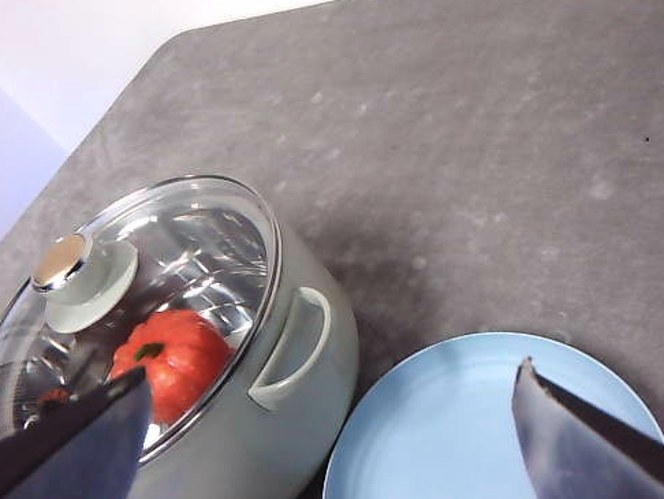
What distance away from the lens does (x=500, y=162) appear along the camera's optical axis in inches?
20.80

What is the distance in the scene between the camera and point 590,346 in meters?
0.392

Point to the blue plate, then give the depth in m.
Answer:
[459, 469], 0.381 m

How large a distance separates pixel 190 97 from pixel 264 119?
0.187 meters

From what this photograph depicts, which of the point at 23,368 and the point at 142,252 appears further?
the point at 142,252

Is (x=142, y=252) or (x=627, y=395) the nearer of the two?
(x=627, y=395)

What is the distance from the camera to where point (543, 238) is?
1.508 ft

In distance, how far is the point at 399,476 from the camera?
0.394 metres

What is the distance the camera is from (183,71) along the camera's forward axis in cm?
95.3

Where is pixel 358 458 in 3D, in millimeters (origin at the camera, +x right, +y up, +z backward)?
(18, -139, -406)

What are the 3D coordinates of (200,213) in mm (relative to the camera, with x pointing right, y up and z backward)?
(-100, 27, -469)

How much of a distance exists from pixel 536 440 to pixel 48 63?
1.391m

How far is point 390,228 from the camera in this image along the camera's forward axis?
539 millimetres

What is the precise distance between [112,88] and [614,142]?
41.39 inches

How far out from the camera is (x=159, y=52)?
3.444 ft

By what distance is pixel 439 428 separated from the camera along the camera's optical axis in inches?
15.85

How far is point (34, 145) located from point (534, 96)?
1.228m

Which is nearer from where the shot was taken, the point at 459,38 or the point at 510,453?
the point at 510,453

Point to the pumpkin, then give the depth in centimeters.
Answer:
(168, 361), 41.0 centimeters
